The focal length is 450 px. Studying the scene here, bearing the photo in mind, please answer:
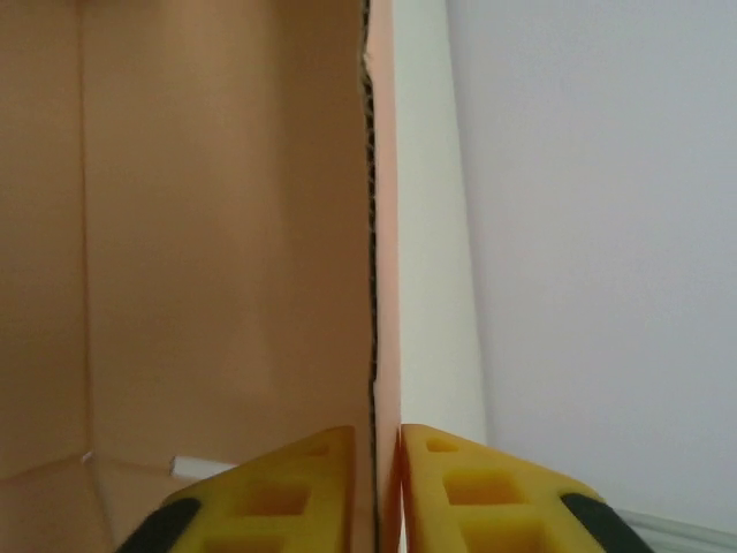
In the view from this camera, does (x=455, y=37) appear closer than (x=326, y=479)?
No

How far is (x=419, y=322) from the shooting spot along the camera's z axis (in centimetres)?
42.0

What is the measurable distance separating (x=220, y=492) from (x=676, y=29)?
0.517 meters

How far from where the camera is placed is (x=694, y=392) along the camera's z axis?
49.8cm

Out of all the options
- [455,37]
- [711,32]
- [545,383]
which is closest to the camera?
[711,32]

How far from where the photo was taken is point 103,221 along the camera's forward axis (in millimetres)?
138

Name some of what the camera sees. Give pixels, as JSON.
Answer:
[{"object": "upright wall", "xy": [220, 230]}]

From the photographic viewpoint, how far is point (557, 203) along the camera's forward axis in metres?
0.489

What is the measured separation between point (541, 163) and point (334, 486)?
481 mm

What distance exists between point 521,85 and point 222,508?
19.74 inches

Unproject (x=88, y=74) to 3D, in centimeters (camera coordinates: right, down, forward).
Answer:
(-8.6, -6.1, 13.6)

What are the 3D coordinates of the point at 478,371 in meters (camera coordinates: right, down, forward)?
(0.147, 0.131, 0.615)

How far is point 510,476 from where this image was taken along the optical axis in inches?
2.73

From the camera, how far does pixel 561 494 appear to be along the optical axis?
0.207ft

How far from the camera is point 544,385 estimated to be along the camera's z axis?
58.4 centimetres

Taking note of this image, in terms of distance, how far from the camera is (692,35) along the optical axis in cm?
39.9

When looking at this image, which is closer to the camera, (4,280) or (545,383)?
(4,280)

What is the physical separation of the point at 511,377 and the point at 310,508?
0.584 meters
